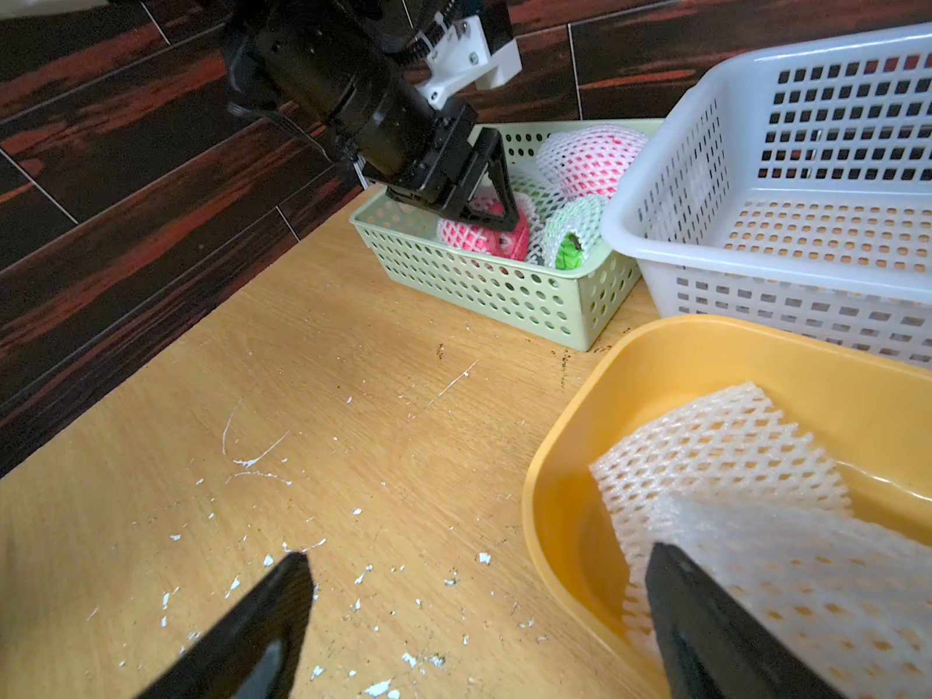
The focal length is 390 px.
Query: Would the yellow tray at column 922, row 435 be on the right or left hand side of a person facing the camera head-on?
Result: left
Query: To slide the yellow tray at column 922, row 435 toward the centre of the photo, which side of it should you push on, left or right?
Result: right
